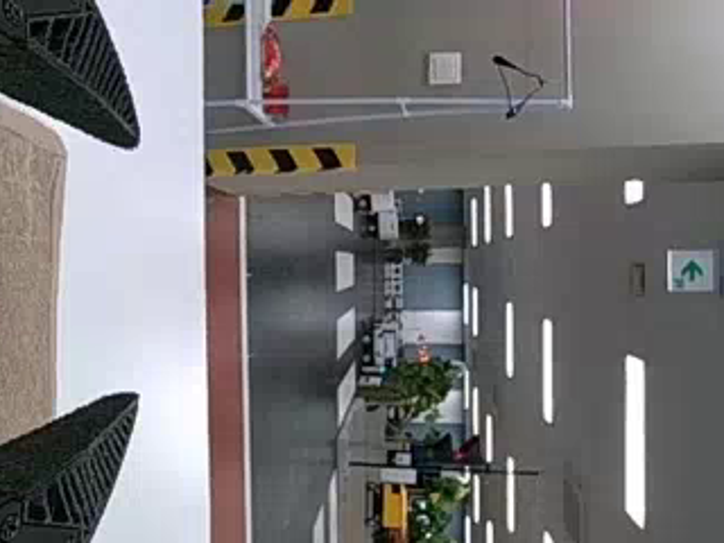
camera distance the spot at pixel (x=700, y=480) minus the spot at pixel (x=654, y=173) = 63 cm
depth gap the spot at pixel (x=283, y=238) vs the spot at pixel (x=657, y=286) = 59 cm
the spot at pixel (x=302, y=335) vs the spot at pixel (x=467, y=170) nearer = the spot at pixel (x=467, y=170)
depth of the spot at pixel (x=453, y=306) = 1107 cm
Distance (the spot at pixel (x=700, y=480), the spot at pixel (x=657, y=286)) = 125 cm
